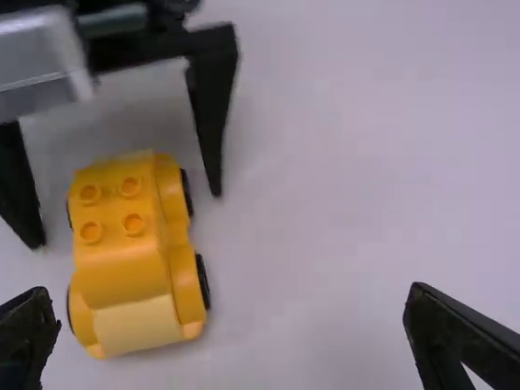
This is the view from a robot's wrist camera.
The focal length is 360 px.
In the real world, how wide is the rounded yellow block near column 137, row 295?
2.0 inches
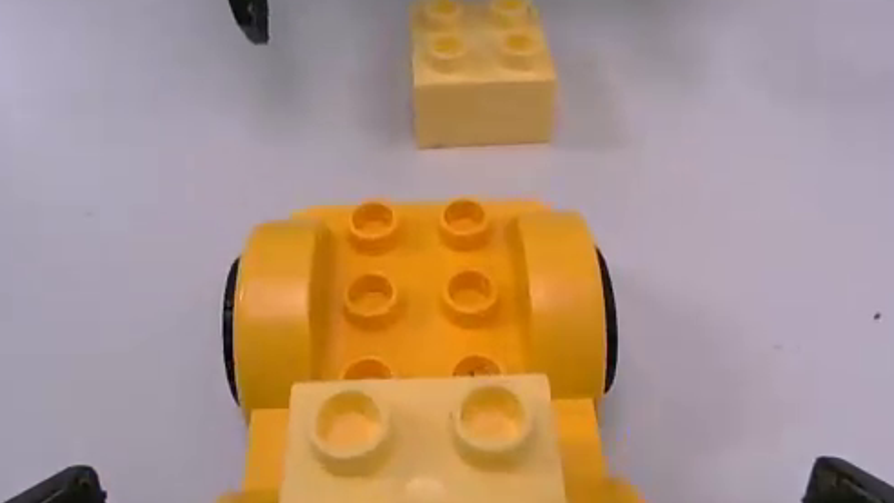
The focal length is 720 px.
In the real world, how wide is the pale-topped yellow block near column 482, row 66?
1.3 inches
